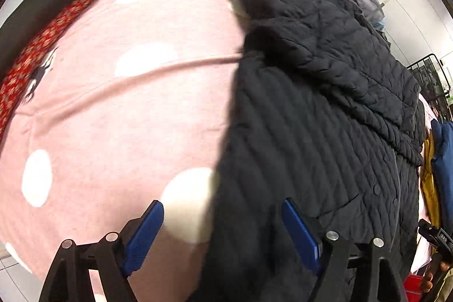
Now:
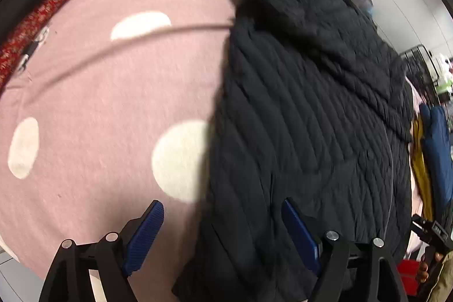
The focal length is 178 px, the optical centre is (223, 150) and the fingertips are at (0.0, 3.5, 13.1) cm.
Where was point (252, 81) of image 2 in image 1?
[258, 130]
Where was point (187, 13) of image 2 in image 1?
[193, 43]
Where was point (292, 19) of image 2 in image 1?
[302, 52]
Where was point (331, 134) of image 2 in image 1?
[337, 177]
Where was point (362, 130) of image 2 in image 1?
[370, 166]
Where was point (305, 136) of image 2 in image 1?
[309, 185]
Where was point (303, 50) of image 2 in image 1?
[314, 83]
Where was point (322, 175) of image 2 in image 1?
[323, 220]
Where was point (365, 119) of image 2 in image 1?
[375, 152]
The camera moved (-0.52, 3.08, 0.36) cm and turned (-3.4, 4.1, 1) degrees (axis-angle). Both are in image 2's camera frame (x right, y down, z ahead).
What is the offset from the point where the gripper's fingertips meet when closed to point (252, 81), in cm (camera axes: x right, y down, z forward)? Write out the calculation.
In image 1: (258, 130)
Lens distortion: too large to triangulate
Depth by eye ≈ 15.1 cm
Right of the camera ≈ 2.6 cm
Down from the camera ≈ -6.3 cm
From the fingertips = (right, down, depth) - fingertips = (2.6, -6.3, 15.1) - (0.0, 3.5, 13.1) = (2.6, -9.8, 2.0) cm
Between the fingers? no
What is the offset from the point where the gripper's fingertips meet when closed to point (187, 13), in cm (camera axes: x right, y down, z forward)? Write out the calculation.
In image 1: (193, 43)
Lens distortion: too large to triangulate
Depth by eye ≈ 15.4 cm
Right of the camera ≈ -4.2 cm
Down from the camera ≈ -15.7 cm
From the fingertips = (right, down, depth) - fingertips = (-4.2, -15.7, 15.4) - (0.0, 3.5, 13.1) = (-4.2, -19.2, 2.3) cm
Between the fingers? no
